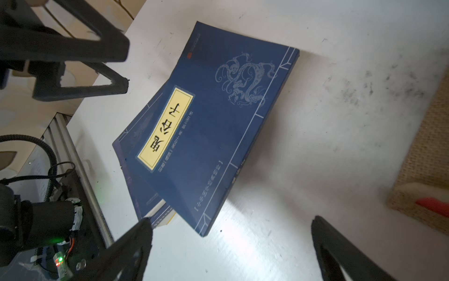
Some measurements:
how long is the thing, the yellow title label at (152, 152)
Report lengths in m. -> Roughly 0.091 meters at its longest.
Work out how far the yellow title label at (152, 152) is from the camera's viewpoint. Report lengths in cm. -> 18.1 centimeters.
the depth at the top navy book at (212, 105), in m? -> Close to 0.164 meters.
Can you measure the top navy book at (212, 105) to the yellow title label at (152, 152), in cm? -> I get 8.8 centimeters.
